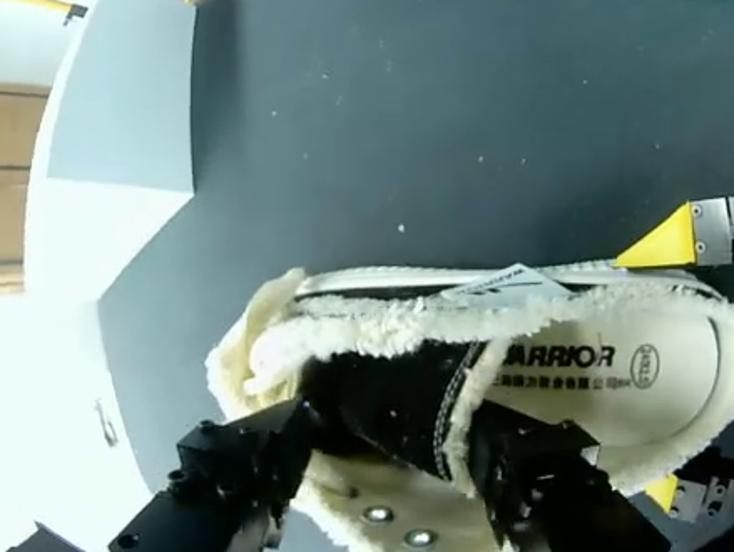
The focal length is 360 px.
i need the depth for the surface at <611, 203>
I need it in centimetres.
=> 12.6cm.
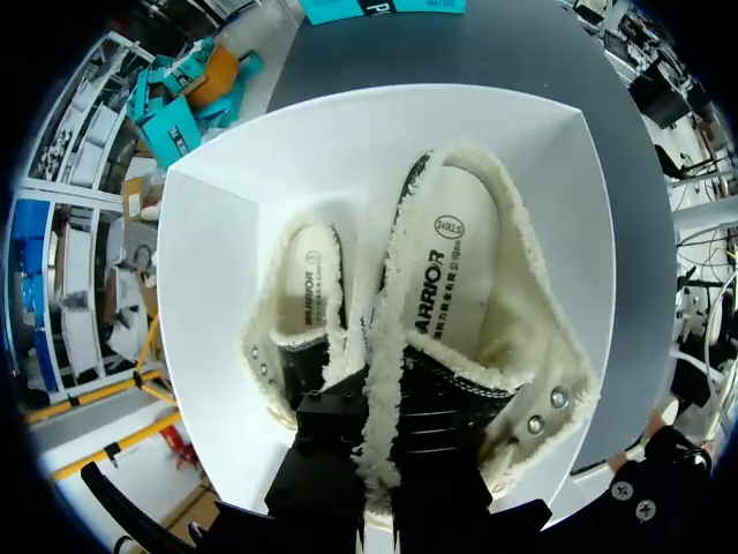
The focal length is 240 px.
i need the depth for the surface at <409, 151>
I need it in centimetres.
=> 16.3cm.
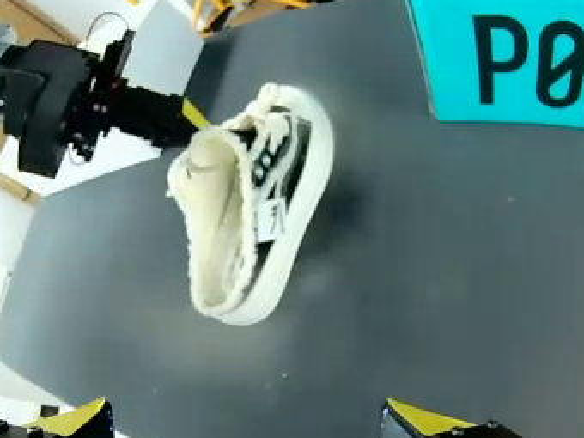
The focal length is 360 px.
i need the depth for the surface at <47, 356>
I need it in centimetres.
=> 43.4cm.
